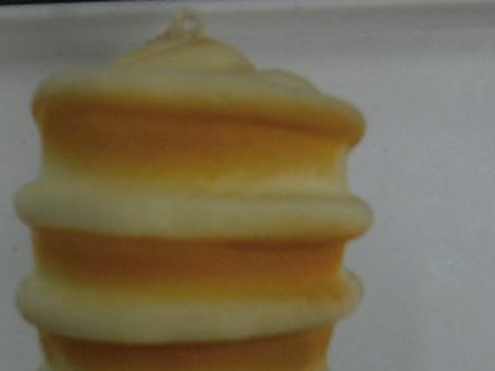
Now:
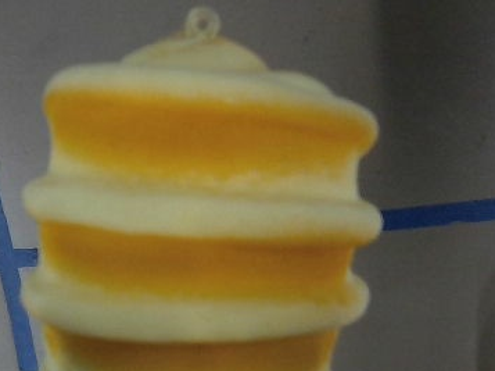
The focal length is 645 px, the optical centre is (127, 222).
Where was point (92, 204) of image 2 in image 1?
moved
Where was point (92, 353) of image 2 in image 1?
moved
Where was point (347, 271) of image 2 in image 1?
moved
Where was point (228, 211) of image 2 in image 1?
moved
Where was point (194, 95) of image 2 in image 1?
moved
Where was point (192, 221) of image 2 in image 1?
moved
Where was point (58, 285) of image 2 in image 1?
moved
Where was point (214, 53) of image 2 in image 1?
moved
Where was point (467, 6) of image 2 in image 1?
out of view
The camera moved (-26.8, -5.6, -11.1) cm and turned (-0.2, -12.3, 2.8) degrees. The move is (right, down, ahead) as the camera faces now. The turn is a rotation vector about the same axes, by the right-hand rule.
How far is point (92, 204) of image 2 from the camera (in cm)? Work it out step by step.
Same point in image 1: it moved, so can't triangulate
Estimated depth ≈ 10.7 cm
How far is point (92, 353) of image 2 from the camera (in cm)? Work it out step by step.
Same point in image 1: it moved, so can't triangulate
Estimated depth ≈ 11.3 cm
